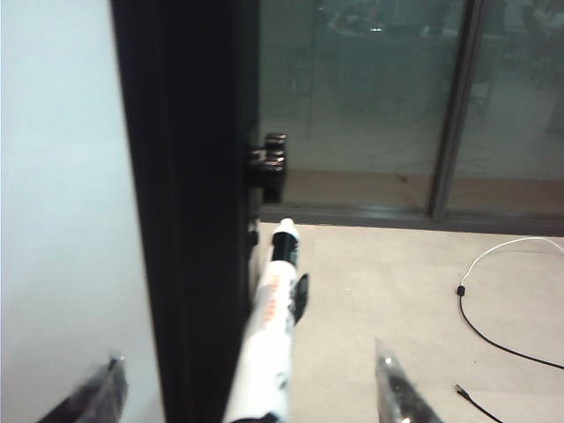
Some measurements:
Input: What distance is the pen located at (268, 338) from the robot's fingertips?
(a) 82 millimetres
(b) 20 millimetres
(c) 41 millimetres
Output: (b)
